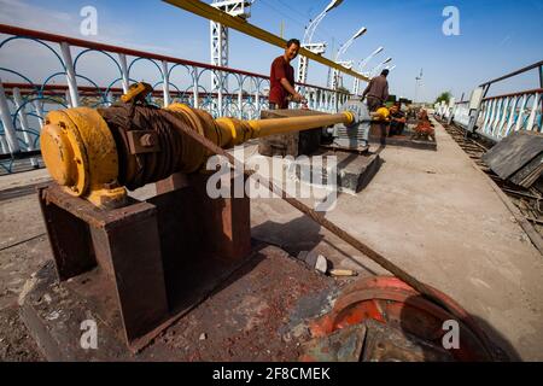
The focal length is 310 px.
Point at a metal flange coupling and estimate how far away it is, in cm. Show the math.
Position in the image: (82, 156)
Edge pixels: (57, 111), (111, 205)
Span in the image = sqrt((111 - 57)**2 + (205 - 111)**2) = 108 px
Actual span ~ 35.8 cm
Distance = focal length * actual span / span in the image = 310 * 35.8 / 108 = 102.8 cm
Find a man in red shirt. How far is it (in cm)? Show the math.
Position in the image: (284, 79)
Edge pixels: (279, 107), (291, 39)
Span in the image = sqrt((291 - 279)**2 + (107 - 39)**2) = 69 px
Actual span ~ 83.3 cm
Distance = focal length * actual span / span in the image = 310 * 83.3 / 69 = 374.2 cm
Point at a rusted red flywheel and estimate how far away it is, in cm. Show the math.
Position in the image: (404, 315)
Edge pixels: (337, 300), (484, 334)
Span in the image = sqrt((484 - 337)**2 + (334 - 300)**2) = 151 px
Actual span ~ 56.2 cm
Distance = focal length * actual span / span in the image = 310 * 56.2 / 151 = 115.4 cm
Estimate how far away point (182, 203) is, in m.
1.620
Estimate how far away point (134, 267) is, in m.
1.096
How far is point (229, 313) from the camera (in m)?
1.309
